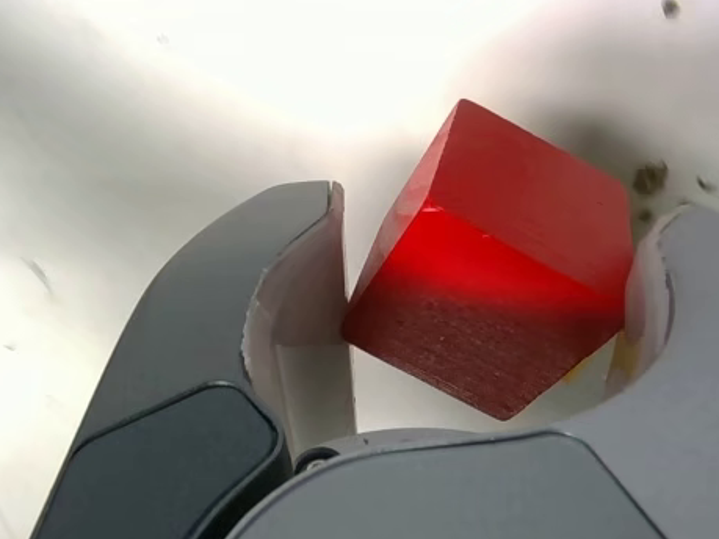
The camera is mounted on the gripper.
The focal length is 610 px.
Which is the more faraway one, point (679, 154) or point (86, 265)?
point (86, 265)
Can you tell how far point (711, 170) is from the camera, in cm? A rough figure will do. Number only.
20
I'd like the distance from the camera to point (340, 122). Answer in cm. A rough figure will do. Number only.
23
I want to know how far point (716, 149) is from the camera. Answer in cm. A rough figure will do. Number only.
20
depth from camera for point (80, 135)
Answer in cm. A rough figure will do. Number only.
26
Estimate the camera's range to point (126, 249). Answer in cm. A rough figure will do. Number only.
29
